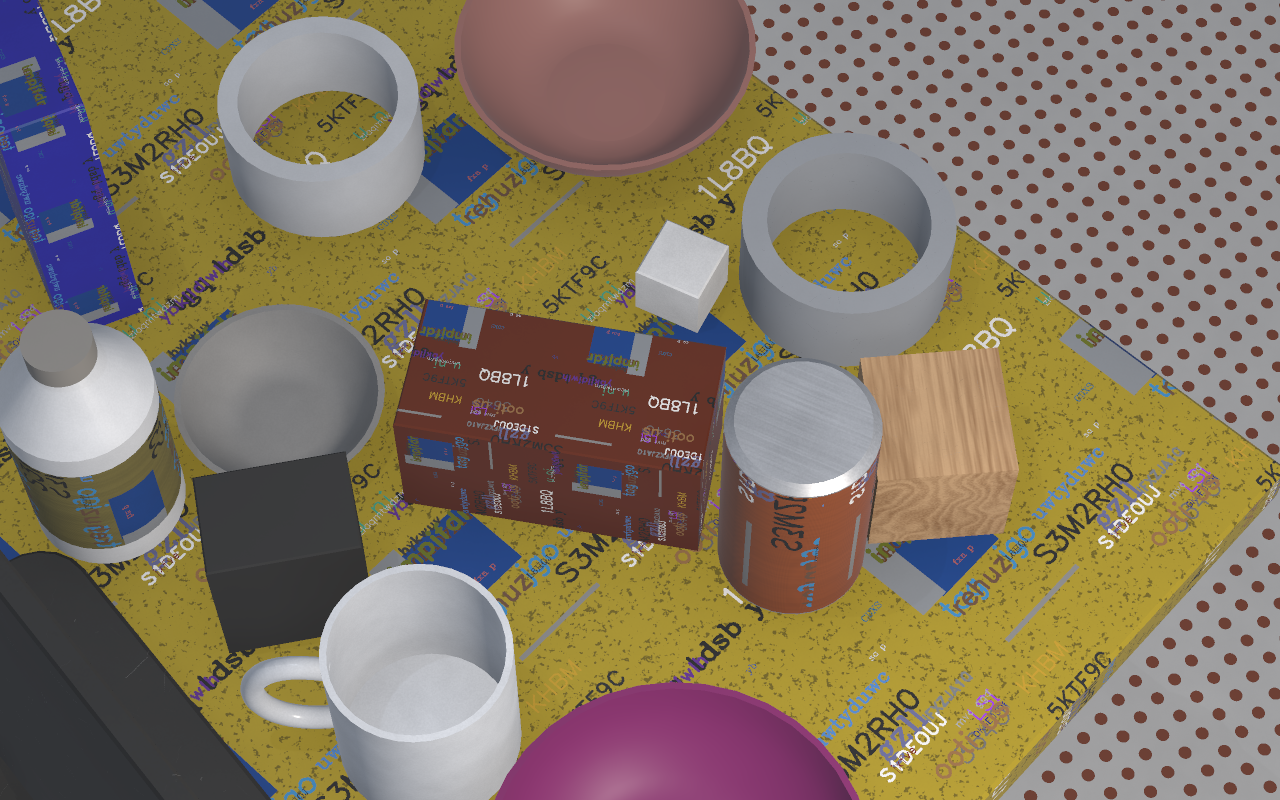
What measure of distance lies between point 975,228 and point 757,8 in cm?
29.8

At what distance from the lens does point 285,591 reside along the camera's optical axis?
4.055 feet

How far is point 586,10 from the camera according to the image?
143.8cm

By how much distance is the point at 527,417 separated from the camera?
4.106ft

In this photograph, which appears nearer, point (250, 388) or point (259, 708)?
point (259, 708)

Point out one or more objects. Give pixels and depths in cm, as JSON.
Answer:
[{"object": "mug", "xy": [409, 682], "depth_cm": 126.8}]

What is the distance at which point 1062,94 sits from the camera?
2559 millimetres

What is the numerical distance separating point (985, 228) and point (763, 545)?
1.300 metres

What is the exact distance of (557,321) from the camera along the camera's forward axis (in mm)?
1275

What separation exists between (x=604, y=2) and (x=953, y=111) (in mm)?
1152

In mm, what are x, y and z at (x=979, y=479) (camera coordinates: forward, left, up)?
(1259, -148, -35)

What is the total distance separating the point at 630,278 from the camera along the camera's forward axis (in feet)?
4.506

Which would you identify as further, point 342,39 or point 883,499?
point 342,39

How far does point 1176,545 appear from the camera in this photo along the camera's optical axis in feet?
4.281

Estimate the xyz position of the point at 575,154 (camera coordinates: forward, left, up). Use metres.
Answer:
(1.400, 0.031, 0.119)

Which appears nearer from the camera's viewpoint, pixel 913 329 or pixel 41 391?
pixel 41 391

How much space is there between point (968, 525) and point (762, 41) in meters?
1.345

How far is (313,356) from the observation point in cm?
134.1
